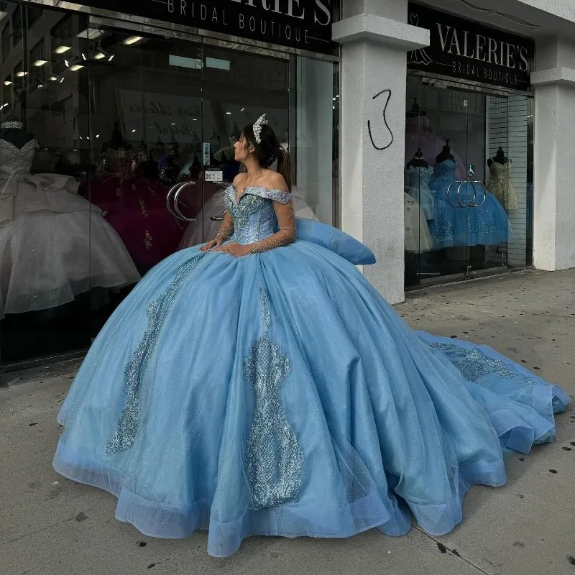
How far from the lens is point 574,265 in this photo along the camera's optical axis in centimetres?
917

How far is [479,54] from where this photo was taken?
25.1 feet

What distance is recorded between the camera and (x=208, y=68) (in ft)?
17.3

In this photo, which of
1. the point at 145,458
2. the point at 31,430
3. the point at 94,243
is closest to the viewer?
the point at 145,458

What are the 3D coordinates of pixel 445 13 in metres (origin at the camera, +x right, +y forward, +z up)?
(1.88, 7.07, 3.25)

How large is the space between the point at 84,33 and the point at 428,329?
369 centimetres

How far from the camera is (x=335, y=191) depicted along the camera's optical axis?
20.6ft

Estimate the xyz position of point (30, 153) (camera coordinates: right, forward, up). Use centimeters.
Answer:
(-185, 430, 96)

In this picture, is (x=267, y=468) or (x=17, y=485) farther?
(x=17, y=485)

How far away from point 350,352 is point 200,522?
2.72 feet

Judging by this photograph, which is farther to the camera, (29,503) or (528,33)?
(528,33)

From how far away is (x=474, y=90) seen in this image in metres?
7.74

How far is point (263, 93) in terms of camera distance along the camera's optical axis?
5.71 meters

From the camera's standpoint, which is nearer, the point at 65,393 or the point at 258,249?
the point at 258,249

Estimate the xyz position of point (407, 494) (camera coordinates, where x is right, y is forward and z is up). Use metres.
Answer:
(0.45, 2.24, -0.78)

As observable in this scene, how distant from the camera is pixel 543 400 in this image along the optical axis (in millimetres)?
3211

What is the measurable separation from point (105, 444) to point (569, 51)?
8640 mm

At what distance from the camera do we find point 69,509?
239 centimetres

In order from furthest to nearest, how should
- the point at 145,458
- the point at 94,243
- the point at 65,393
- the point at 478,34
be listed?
the point at 478,34 > the point at 94,243 > the point at 65,393 > the point at 145,458

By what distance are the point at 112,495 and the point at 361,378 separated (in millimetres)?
1146

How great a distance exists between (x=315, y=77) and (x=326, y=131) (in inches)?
21.2

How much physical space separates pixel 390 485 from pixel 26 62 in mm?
3770

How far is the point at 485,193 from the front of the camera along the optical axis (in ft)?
27.0
